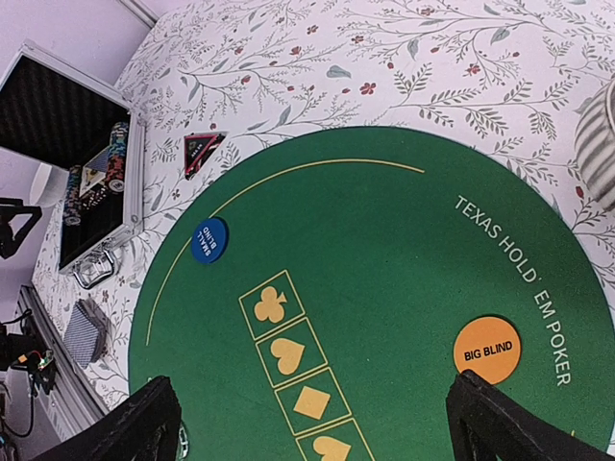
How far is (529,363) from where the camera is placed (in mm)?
178

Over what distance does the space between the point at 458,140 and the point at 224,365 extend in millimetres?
288

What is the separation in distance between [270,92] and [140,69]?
0.399 meters

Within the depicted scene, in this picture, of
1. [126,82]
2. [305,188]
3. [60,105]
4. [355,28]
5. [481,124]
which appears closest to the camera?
[481,124]

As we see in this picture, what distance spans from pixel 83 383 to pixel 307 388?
0.378 meters

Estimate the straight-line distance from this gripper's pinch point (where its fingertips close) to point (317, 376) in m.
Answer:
0.162

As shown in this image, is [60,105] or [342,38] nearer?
[342,38]

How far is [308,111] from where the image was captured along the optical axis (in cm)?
32.5

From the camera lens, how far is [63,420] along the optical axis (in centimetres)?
37.7

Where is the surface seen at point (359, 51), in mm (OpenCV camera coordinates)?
(56, -195, 322)

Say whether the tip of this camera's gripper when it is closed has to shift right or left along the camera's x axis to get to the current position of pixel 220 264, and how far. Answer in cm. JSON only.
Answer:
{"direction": "left", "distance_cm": 8.8}

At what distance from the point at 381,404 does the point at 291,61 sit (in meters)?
0.370

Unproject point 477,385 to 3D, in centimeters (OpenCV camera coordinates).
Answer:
(4.8, 4.5, 7.8)

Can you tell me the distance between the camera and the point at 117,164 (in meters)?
0.400

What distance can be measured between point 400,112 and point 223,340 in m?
0.267

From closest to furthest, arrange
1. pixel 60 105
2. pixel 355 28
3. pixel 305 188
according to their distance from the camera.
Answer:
pixel 305 188, pixel 355 28, pixel 60 105

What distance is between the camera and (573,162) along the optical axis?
200 mm

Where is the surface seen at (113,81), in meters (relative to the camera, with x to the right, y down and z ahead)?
(-0.478, -0.361, 0.649)

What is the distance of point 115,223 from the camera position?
36.3 cm

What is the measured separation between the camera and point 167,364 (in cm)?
30.9

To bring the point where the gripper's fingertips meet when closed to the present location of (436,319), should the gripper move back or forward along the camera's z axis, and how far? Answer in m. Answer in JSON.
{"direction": "forward", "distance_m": 0.124}

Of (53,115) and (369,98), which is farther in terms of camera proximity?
(53,115)

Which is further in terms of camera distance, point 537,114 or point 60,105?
point 60,105

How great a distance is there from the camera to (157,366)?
31.5 cm

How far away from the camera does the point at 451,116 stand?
25.7cm

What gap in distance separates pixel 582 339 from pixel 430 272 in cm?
13.0

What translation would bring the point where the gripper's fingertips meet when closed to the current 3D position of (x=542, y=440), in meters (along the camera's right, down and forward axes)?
(0.050, -0.006, -0.045)
